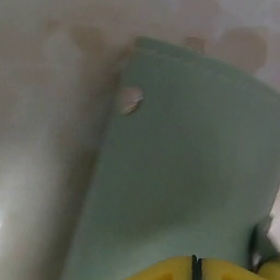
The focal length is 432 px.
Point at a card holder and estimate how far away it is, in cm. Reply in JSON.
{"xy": [191, 175], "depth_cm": 11.4}
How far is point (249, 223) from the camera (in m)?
0.129
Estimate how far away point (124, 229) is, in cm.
11.6
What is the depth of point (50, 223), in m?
0.125
